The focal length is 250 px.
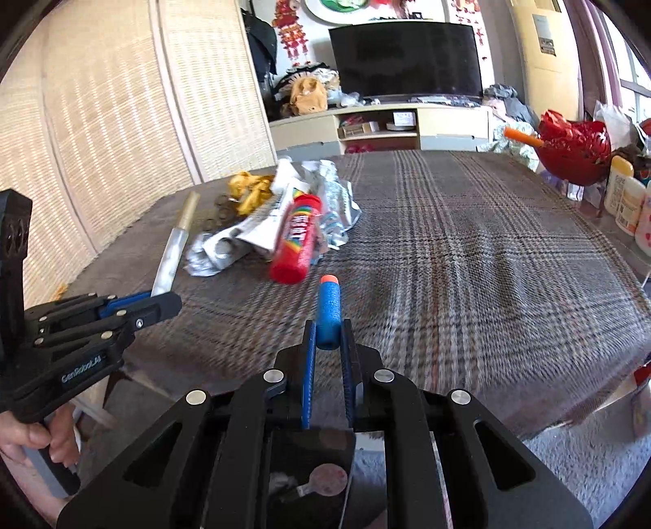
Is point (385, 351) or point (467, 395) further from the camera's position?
point (385, 351)

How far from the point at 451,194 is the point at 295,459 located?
1.674 ft

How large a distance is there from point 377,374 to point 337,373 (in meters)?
0.072

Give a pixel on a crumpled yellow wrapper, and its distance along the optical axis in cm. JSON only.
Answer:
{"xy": [248, 191], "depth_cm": 27.4}

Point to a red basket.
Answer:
[574,147]

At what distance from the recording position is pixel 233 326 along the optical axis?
0.186 metres

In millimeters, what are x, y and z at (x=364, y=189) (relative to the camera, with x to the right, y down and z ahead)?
(57, -115, 352)

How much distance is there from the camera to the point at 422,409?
0.058 metres

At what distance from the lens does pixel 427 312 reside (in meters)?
0.161

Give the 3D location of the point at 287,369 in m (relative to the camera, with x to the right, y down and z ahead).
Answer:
(-0.013, 0.036, 0.083)

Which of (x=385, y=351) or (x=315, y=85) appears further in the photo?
(x=315, y=85)

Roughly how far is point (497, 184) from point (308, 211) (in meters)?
0.304

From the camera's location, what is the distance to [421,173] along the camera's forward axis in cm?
37.5

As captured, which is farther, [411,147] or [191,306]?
[411,147]

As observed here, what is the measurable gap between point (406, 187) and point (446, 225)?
0.386ft

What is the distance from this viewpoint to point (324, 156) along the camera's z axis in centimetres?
150.8

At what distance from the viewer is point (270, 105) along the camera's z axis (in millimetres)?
1573

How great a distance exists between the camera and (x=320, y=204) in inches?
9.54

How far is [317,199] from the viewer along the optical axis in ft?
0.797

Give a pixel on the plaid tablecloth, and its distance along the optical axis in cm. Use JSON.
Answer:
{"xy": [468, 252], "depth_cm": 20.1}
